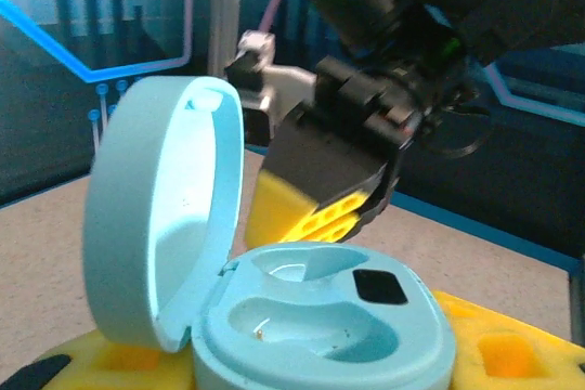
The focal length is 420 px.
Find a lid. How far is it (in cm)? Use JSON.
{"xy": [151, 225], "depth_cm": 5.0}
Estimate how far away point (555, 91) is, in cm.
61.2
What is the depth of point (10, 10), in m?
0.52
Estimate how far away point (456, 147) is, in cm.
70.5
